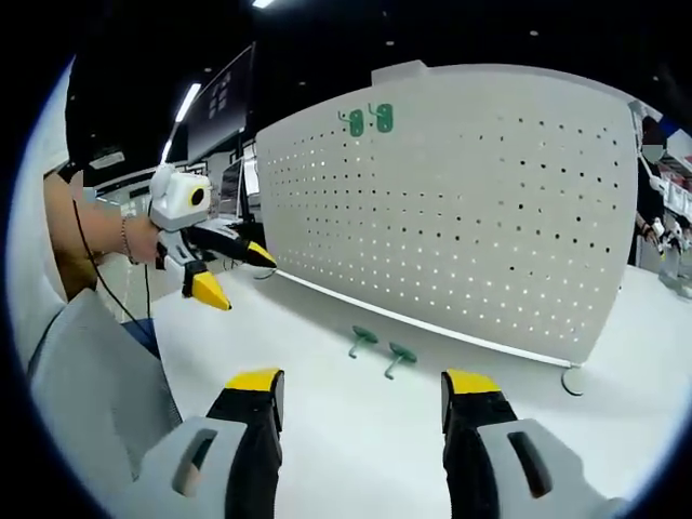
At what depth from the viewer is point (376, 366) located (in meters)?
0.280

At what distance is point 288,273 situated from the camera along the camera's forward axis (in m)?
0.550

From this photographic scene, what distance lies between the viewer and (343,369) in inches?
10.88

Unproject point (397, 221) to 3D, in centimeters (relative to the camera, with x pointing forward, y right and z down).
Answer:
(32.0, 5.5, -6.4)

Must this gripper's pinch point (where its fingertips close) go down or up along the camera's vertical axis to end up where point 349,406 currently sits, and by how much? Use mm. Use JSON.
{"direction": "down", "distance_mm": 101}

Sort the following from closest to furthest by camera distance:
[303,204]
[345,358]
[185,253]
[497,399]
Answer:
[497,399], [185,253], [345,358], [303,204]

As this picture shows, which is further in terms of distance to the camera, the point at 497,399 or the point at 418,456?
the point at 418,456

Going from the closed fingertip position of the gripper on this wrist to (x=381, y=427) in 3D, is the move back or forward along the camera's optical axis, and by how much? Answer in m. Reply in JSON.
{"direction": "forward", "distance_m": 0.065}

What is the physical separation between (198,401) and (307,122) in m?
0.478

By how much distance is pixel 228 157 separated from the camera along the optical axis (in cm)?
427.4

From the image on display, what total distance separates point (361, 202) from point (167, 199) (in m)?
0.278

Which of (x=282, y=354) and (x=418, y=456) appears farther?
(x=282, y=354)

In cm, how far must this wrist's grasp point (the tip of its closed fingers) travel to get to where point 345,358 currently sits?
18.6

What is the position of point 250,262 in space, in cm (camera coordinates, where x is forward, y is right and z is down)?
(29.2, -14.9, -0.5)

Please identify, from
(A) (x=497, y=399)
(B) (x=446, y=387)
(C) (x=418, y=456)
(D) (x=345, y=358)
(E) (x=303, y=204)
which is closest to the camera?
(A) (x=497, y=399)

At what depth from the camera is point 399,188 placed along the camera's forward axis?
0.299 m

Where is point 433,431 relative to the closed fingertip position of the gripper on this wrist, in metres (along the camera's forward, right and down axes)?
(0.052, 0.064, 0.114)

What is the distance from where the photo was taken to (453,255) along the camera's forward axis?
0.930ft

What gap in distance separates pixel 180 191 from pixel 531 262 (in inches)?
16.67

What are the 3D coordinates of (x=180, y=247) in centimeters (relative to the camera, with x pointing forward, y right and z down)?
(20.3, -20.4, -2.2)

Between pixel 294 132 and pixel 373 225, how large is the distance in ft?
0.830

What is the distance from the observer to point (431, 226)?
11.41 inches

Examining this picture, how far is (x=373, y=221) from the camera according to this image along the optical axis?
34.5 cm

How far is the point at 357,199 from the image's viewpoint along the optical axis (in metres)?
0.349

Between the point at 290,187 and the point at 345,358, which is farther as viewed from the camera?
the point at 290,187

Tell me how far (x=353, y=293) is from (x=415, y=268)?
144 millimetres

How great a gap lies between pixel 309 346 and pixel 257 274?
349 mm
